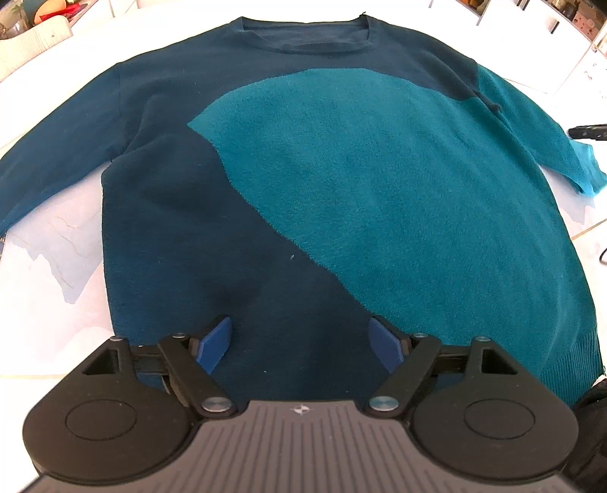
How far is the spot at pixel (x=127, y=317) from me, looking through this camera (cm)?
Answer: 14.9
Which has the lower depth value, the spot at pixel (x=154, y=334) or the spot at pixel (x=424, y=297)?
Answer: spot at pixel (x=154, y=334)
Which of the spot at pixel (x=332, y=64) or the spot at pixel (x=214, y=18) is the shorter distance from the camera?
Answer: spot at pixel (x=332, y=64)
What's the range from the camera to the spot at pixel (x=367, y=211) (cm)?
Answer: 18.8
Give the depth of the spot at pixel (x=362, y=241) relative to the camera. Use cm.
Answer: 18.1
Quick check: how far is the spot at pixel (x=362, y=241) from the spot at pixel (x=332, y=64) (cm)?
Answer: 20.1
